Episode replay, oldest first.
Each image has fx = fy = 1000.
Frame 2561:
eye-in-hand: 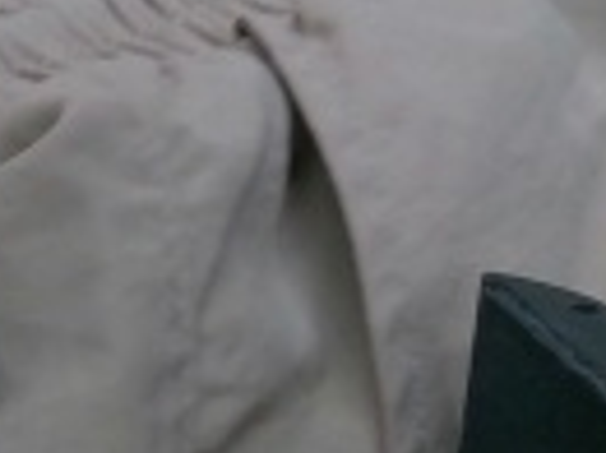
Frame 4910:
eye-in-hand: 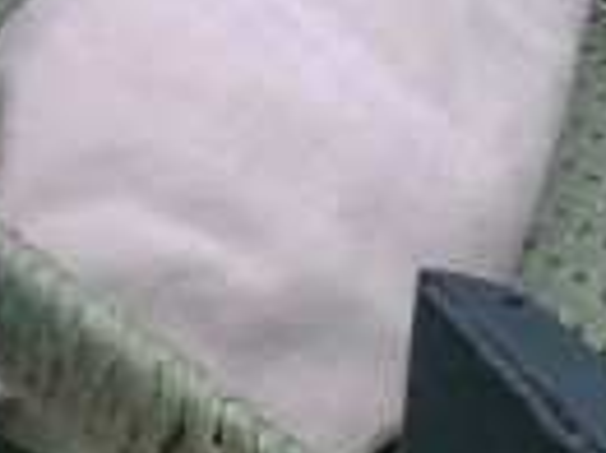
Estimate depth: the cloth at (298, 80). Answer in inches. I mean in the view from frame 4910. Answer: 9.8
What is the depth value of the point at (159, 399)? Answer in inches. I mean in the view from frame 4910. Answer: 3.5
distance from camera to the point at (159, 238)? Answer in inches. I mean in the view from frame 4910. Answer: 7.9
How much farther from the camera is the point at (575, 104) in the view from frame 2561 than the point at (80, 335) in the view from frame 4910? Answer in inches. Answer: 3.6
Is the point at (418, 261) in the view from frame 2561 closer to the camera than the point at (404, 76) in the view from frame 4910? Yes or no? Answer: yes
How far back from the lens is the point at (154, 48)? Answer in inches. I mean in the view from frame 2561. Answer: 6.2
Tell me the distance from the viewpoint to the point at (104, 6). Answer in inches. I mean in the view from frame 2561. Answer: 6.3
